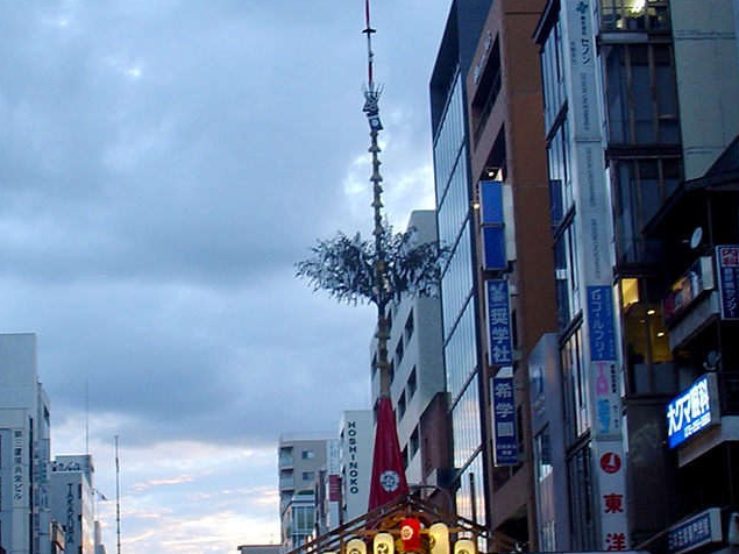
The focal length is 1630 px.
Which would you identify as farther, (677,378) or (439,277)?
(439,277)

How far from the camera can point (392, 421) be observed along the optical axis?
44.4 m

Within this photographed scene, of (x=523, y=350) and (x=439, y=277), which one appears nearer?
(x=523, y=350)

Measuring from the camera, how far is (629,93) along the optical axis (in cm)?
4468

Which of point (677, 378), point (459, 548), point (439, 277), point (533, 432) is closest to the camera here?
point (459, 548)

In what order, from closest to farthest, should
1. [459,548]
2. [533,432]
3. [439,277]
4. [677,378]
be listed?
[459,548] → [677,378] → [533,432] → [439,277]

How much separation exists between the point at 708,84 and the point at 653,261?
5169mm

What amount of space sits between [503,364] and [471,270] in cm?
791

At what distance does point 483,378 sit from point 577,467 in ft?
43.5

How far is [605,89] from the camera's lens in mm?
44750

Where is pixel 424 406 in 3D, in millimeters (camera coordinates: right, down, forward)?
(2655, 6367, 80460)

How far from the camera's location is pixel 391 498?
43.2m

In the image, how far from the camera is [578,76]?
4573 cm

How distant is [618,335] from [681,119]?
601 centimetres

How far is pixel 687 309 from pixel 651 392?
4.04 metres

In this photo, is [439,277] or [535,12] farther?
[439,277]

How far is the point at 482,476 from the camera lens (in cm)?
6326

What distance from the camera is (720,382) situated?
126ft

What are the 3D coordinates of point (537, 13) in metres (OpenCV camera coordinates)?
(5.64, -8.93, 55.89)

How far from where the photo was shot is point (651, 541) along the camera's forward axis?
4291cm

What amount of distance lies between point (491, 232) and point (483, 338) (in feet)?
22.4

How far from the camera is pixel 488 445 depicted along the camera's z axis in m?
61.1

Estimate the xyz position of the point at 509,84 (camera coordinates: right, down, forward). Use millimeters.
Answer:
(4707, -6537, 55929)
